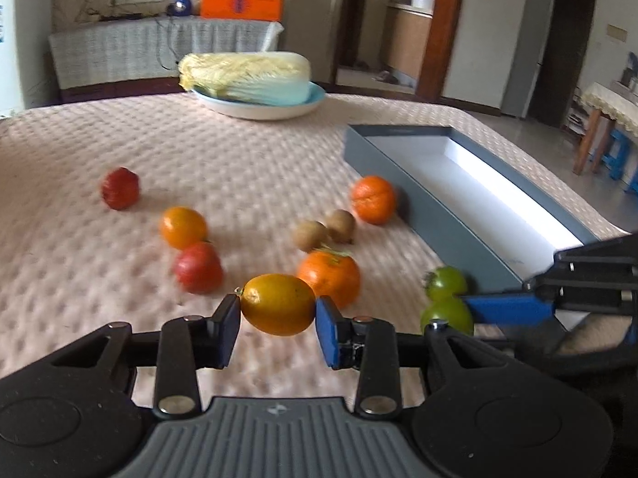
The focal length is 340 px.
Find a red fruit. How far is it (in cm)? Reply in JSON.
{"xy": [196, 268], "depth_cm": 20.0}
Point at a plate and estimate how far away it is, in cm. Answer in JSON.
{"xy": [232, 108], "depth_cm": 43.2}
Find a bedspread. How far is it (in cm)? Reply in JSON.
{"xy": [24, 261], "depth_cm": 20.9}
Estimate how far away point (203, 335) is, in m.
0.106
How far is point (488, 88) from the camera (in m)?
2.557
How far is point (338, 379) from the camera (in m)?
0.173
